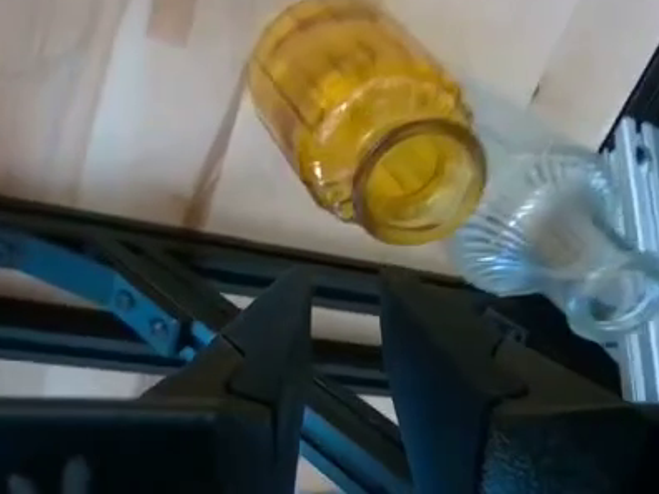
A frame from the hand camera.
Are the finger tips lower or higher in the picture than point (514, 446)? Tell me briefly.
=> The finger tips are higher in the picture.
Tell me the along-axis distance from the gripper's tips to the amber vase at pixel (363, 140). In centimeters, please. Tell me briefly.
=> About 4.1 centimeters along the axis.
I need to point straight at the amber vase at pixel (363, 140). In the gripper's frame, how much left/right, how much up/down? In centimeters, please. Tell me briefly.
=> It's 0.5 centimeters to the right and 2.2 centimeters up.
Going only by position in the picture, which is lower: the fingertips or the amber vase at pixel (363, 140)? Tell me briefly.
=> The fingertips are lower in the picture.
